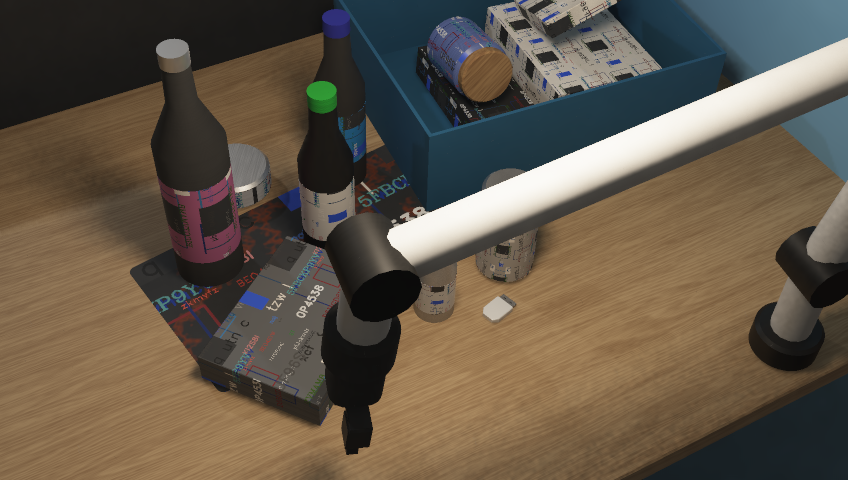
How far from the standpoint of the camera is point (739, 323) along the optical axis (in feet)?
3.906

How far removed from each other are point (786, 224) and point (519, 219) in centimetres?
61.3

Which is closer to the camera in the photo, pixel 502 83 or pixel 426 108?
pixel 502 83

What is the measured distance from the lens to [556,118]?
4.178 feet

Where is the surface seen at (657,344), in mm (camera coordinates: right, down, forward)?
(252, 113, 1168)

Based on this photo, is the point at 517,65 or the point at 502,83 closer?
the point at 502,83

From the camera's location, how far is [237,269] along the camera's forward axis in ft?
3.982

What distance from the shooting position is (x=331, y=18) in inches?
45.82

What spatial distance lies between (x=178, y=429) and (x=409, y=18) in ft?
2.175

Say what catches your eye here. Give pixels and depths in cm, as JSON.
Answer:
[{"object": "plug", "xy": [498, 308], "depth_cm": 118.6}, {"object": "jar", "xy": [469, 59], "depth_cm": 128.5}]

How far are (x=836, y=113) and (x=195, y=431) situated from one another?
0.845m

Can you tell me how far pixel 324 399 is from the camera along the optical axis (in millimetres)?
1070

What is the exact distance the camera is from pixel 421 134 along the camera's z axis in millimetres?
1227

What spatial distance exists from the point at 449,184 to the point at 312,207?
188 mm

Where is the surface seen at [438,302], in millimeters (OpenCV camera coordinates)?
(15, 67, 1154)

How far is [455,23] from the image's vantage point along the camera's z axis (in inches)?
52.81

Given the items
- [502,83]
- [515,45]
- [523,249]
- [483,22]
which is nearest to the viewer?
[523,249]

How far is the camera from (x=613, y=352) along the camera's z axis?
45.64 inches
